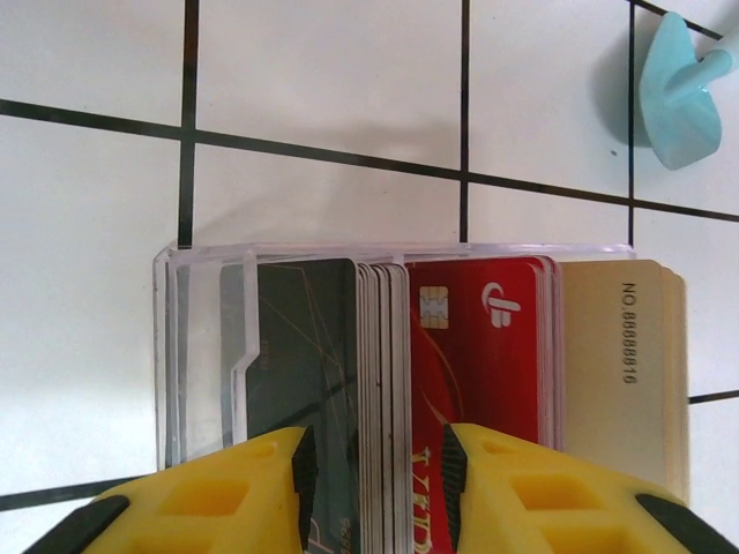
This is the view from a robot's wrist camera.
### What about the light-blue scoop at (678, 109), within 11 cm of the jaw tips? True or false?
false

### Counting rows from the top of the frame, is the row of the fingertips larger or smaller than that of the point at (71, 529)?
smaller

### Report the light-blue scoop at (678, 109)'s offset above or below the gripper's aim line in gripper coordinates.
4.9 cm up

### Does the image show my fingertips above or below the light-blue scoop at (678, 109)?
below

